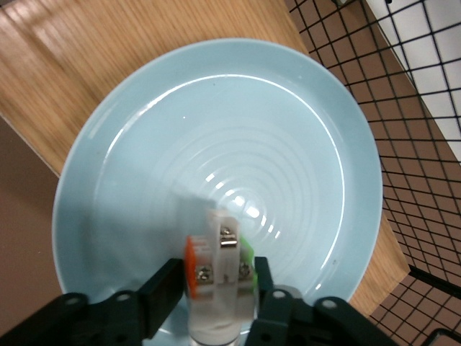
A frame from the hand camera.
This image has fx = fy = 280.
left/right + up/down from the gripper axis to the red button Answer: The offset is 0.3 inches left and 1.0 inches up.
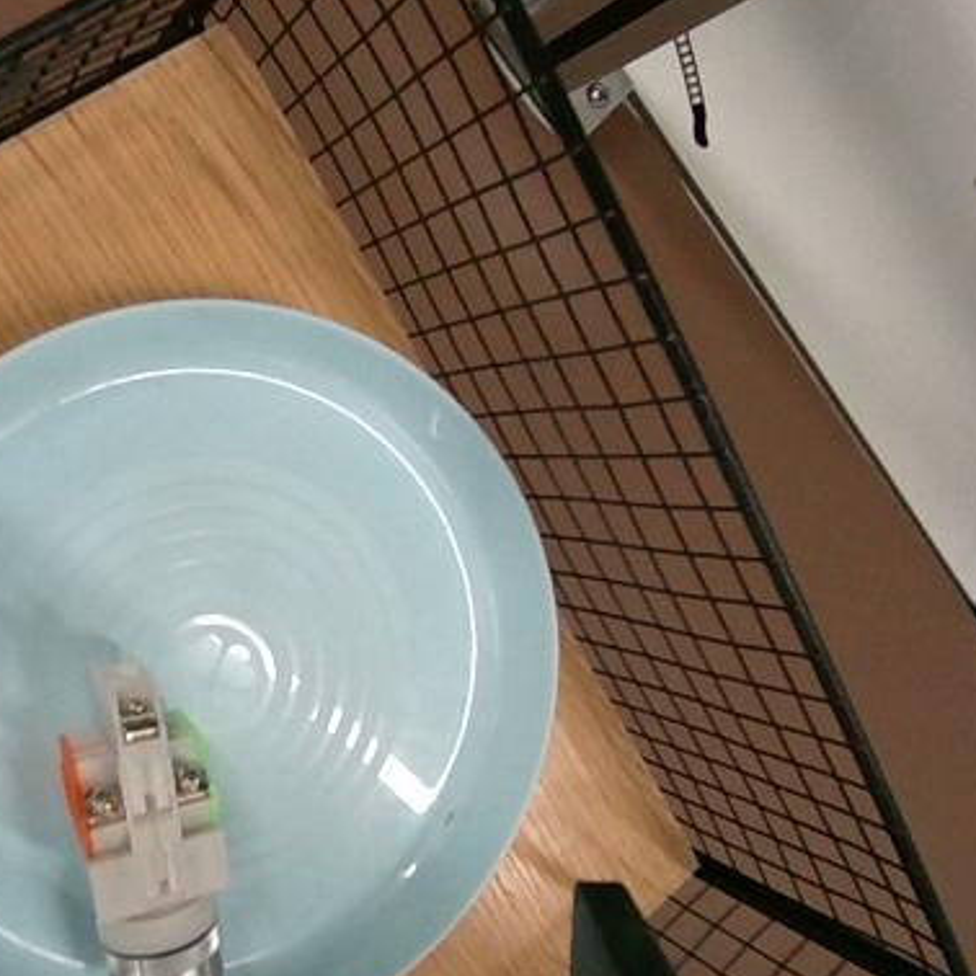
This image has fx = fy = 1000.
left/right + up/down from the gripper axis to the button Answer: The offset is 1.2 inches left and 0.1 inches up.
